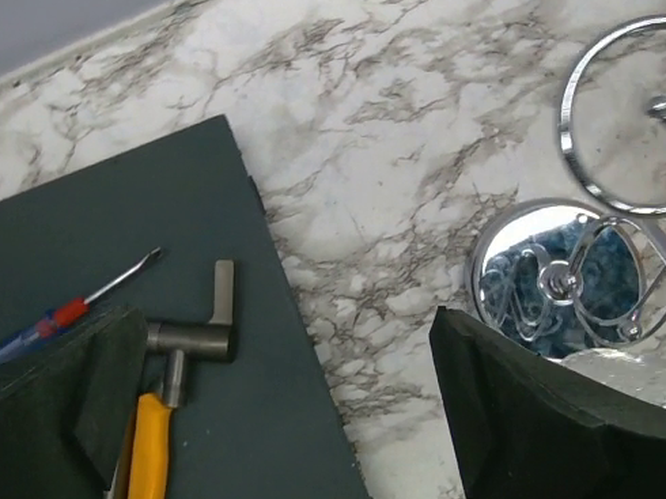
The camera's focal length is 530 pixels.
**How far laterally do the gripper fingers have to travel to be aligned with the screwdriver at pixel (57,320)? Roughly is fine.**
Left: 19 cm.

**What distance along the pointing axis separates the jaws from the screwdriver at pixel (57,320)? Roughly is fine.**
Approx. 14 cm.

